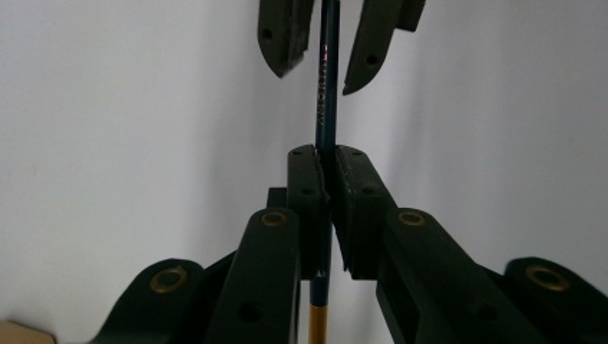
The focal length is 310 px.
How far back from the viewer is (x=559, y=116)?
0.159 metres

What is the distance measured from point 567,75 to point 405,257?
0.549 feet

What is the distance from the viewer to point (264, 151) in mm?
186

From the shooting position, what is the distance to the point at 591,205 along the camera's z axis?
15.3 cm

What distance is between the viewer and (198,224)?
19.0 cm

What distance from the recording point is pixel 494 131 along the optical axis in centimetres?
16.4

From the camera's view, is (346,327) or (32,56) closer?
(346,327)

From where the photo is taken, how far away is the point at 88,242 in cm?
20.3

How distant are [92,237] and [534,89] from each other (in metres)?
0.278

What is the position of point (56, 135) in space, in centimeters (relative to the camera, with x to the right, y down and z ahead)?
(-17.1, -2.5, 21.5)

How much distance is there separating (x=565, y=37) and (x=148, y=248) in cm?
26.5

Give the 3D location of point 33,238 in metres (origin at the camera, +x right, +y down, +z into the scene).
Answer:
(-0.184, 0.046, 0.211)

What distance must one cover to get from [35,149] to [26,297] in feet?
0.331

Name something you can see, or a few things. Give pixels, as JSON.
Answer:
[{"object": "dark blue pencil", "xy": [326, 86]}]

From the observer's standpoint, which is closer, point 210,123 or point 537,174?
point 537,174

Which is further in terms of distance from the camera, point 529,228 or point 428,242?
point 529,228

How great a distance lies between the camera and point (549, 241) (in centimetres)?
15.5

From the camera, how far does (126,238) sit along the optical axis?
0.650ft
